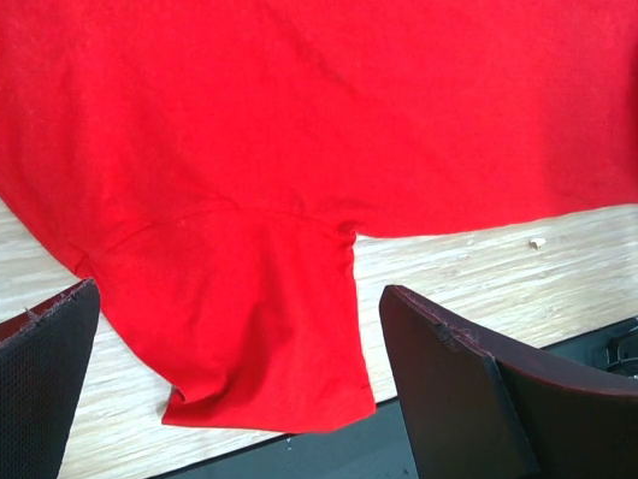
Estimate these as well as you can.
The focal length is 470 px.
Input: Give the along-axis distance from the fingertip plane to the red cloth near [193, 116]. (Unit: mm)
Output: 176
Input: How far do I shift left or right to line up with the red cloth near [193, 116] in mm?
Output: 35 to the left
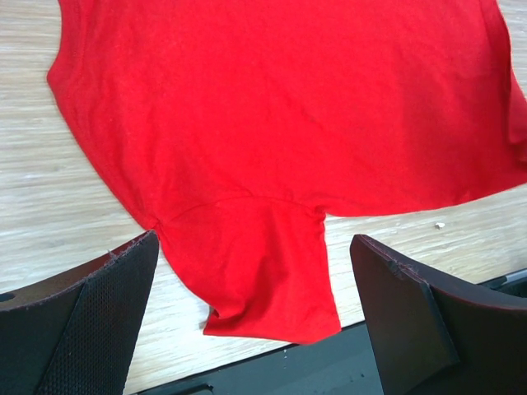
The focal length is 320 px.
Input: Give the along-axis distance from the fingertip plane to the red cloth near [236, 121]. (Unit: mm)
Output: 212
Input: How far do I shift left or right to line up with the red cloth near [236, 121] in mm?
Output: 25 to the left
